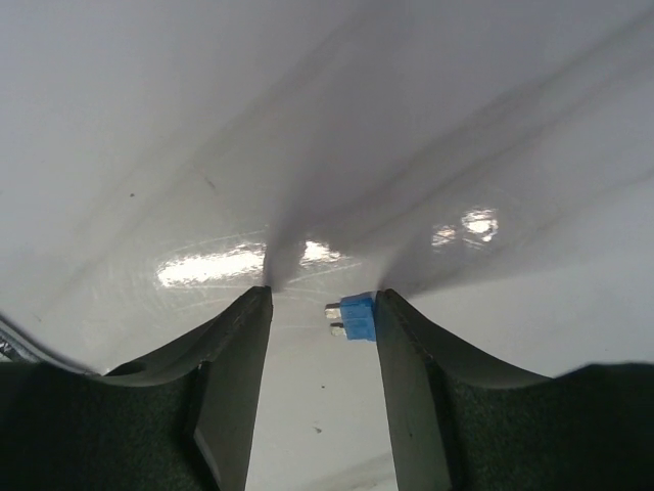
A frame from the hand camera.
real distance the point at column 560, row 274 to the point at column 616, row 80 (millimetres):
64
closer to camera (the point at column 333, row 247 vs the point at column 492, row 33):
point at column 492, row 33
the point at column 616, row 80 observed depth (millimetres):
107
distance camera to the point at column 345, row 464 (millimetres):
215
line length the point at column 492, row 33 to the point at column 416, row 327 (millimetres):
79
